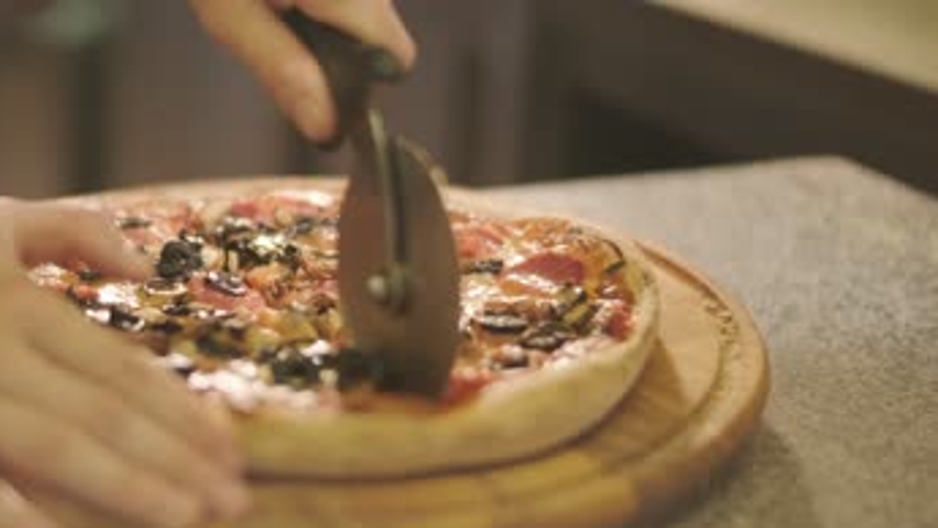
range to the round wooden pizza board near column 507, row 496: 32.1 inches
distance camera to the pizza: 34.7 inches
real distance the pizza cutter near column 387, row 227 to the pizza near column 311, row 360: 3.3 inches
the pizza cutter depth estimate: 32.3 inches
